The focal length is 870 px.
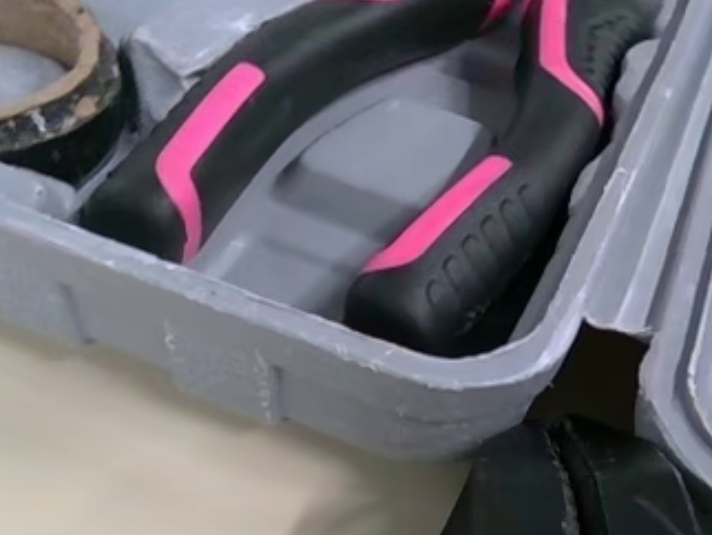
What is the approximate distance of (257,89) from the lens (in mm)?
121

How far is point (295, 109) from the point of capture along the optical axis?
0.417 ft

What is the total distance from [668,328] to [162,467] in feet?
0.186

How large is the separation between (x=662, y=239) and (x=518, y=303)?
0.019m

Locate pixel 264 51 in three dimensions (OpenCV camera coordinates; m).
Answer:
(-0.012, -0.029, 0.126)

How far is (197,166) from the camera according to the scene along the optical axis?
0.354 ft

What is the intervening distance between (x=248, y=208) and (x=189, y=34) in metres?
0.031

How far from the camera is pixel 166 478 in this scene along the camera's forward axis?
0.314ft

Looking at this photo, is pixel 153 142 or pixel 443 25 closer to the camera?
pixel 153 142

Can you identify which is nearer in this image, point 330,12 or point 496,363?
point 496,363

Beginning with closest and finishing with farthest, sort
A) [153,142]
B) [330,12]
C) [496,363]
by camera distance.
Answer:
1. [496,363]
2. [153,142]
3. [330,12]

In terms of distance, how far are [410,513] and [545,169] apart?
0.156ft

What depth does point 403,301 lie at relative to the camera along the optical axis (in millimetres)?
92

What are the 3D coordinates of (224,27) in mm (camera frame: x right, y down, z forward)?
(-19, -35, 137)

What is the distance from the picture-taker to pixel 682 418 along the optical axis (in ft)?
0.261

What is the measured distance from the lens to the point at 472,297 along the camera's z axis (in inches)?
3.79

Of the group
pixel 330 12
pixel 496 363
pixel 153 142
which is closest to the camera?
pixel 496 363

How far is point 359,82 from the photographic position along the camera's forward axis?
0.458 ft

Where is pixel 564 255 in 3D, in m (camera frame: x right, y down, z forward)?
(0.024, -0.001, 0.098)

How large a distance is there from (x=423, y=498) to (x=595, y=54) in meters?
0.078

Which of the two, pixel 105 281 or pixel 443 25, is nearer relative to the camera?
pixel 105 281

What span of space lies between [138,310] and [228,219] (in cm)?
2.9

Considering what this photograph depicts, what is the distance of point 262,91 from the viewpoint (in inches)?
4.77
